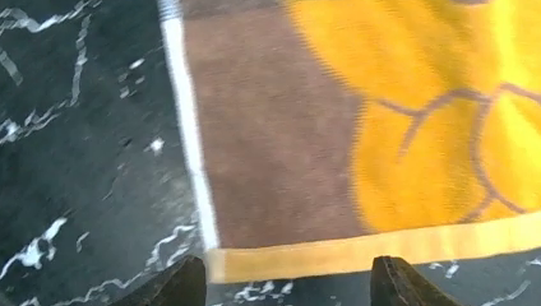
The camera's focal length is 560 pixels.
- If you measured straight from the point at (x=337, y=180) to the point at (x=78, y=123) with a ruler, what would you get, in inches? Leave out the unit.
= 4.4
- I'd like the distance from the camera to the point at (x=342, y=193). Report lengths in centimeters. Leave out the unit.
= 23.9
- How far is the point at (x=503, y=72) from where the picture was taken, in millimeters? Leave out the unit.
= 230
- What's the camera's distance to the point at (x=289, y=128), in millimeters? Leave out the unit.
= 239
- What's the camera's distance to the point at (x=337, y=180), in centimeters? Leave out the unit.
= 23.9
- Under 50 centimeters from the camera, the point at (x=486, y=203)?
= Yes.
